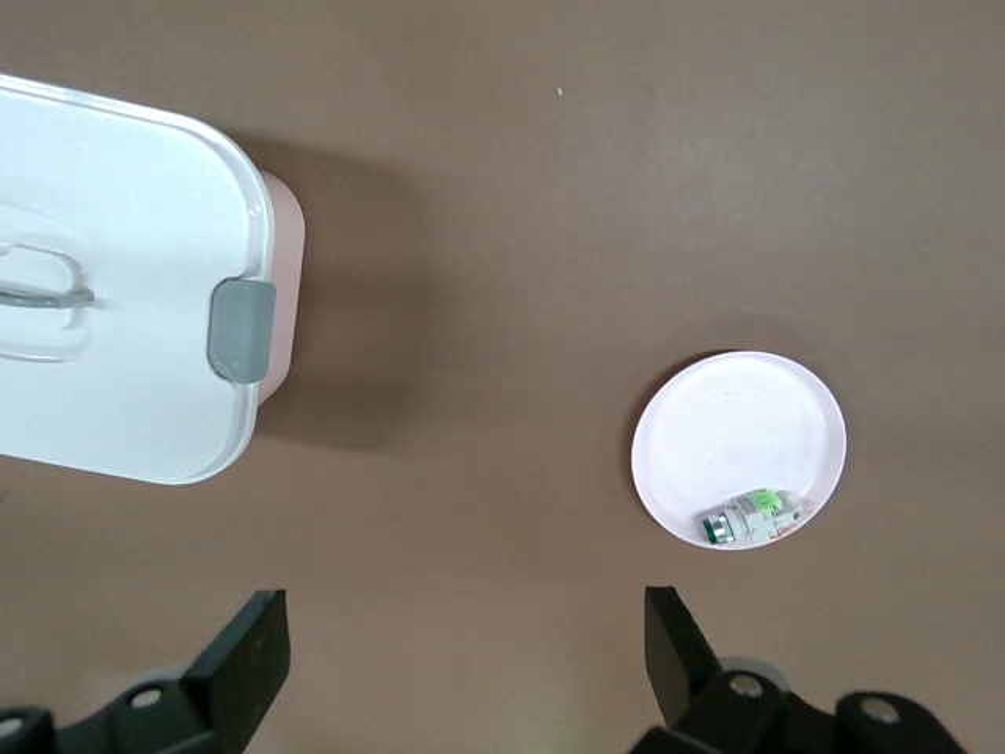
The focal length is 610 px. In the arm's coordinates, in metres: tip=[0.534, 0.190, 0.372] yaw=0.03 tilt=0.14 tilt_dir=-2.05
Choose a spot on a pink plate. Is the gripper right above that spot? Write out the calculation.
Pink plate: at (738, 426)
Going straight down, the gripper lands at: (519, 344)
Error right in the picture ≈ 0.194 m
Error up in the picture ≈ -0.074 m
Picture right, in the arm's axes = (cos(yaw), sin(yaw)) = (cos(0.03), sin(0.03)) = (1.000, 0.030)
Picture up, in the arm's axes = (-sin(yaw), cos(yaw)) = (-0.030, 1.000)
Move = error right × picture right + error up × picture up = 0.194 × (1.000, 0.030) + (-0.074) × (-0.030, 1.000) = (0.196, -0.068) m
Target = tip + move = (0.534, 0.190) + (0.196, -0.068) = (0.730, 0.122) m
Length of the move = √(0.196² + (-0.068)²) = 0.207 m
Lined up (within 0.02 m)? 0.207 ≥ 0.02, so no
